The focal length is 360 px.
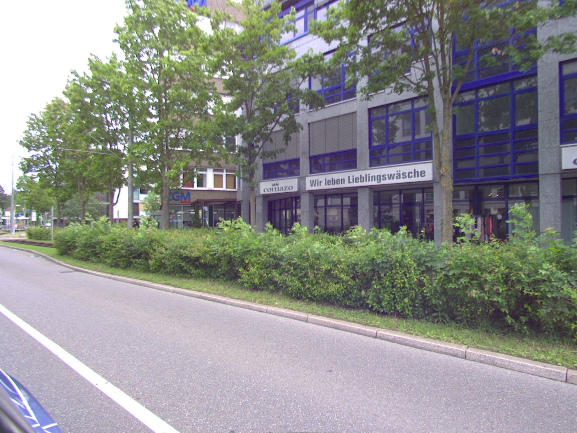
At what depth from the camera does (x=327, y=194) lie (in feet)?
70.8

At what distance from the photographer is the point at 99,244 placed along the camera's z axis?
13274mm

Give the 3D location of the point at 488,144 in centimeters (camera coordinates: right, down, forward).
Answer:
(789, -276, 1385)

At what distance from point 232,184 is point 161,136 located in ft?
44.0

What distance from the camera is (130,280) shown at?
10.1 meters

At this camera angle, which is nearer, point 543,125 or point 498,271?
point 498,271

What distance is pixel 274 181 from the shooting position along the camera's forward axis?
21345mm

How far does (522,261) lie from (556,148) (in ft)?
33.4

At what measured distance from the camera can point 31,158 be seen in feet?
119

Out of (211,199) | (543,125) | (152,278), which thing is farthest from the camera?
(211,199)

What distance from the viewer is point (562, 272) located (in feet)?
12.8

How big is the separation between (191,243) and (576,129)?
12774 millimetres

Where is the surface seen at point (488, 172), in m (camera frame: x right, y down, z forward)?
(7.91, -1.68, 13.84)

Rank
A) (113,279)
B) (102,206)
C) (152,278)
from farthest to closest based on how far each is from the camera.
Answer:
(102,206), (113,279), (152,278)

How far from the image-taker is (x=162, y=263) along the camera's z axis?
10377 millimetres

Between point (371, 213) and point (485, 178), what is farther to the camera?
point (371, 213)

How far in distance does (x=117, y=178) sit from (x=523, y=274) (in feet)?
89.1

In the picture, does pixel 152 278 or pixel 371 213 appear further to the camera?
pixel 371 213

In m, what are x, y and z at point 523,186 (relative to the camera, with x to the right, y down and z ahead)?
(10.15, -1.27, 15.09)

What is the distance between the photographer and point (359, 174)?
1700cm

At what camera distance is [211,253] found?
28.3 feet

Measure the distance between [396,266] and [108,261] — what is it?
10667 millimetres

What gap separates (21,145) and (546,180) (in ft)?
139
